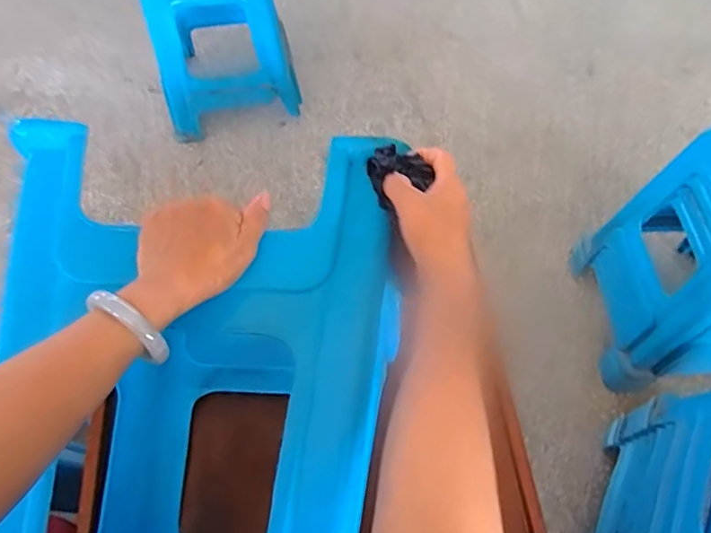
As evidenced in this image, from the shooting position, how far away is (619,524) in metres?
0.82

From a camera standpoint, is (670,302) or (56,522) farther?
(670,302)

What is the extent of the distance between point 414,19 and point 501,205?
2.760 ft

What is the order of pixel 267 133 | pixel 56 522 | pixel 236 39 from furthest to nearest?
pixel 236 39, pixel 267 133, pixel 56 522

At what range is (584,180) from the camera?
1.44 m

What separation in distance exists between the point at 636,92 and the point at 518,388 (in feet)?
3.94

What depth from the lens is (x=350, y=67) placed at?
68.20 inches

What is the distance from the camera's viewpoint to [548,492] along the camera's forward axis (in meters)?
1.01

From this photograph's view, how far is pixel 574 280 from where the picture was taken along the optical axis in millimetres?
1283

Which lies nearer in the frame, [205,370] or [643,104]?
[205,370]

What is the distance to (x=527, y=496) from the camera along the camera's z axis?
64.3 cm

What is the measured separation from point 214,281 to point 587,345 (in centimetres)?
103.5

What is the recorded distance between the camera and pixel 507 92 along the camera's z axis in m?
1.64

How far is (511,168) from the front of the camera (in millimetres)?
1484

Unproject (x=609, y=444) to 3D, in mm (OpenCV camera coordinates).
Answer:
(532, 373, 1029)

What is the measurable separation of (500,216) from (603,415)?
1.903 feet

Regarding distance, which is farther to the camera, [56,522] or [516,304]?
[516,304]

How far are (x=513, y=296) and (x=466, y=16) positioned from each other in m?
1.16

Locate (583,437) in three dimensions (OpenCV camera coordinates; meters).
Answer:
(0.501, 0.373, 1.078)

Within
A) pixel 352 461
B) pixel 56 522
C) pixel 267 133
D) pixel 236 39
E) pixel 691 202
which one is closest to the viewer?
pixel 352 461

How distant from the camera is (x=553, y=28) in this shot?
75.07 inches

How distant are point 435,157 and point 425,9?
1634mm

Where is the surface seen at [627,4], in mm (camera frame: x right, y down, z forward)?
(1099, -1057, 1989)
